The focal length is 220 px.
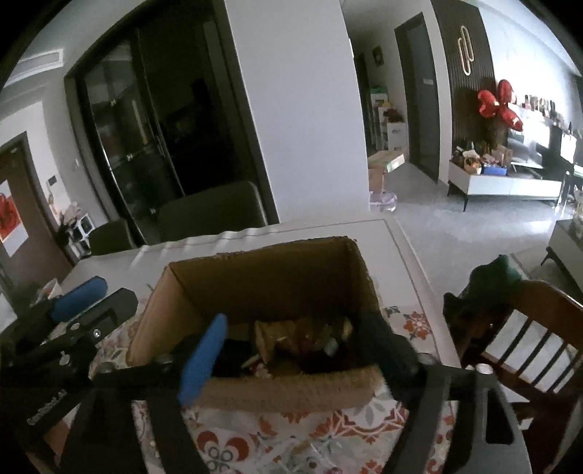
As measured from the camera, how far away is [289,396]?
0.511 feet

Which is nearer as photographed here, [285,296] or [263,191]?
[285,296]

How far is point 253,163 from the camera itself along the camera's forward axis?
1296mm

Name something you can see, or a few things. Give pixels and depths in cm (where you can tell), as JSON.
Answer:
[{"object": "wooden chair", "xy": [528, 335]}, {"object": "snacks", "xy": [302, 343], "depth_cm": 27.7}]

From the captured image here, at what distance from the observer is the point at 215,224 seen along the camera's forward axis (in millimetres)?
641

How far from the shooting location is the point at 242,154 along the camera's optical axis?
134.5 cm

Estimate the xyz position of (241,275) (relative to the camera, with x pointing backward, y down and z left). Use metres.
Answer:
(-0.268, 0.030, 0.065)

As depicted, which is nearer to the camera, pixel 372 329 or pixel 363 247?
pixel 372 329

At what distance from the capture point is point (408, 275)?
0.366 metres

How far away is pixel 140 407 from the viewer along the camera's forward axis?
235 millimetres

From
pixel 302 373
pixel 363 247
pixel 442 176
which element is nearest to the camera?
pixel 302 373

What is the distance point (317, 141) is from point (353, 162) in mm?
243

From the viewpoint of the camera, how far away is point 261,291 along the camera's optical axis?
284 mm

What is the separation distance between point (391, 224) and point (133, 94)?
1.805 meters

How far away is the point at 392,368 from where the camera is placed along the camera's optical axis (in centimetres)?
7.8

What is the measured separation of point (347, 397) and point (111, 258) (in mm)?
949

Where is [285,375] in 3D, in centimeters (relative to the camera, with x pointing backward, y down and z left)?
(-25.7, 15.8, 1.1)

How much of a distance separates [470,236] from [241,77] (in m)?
1.983
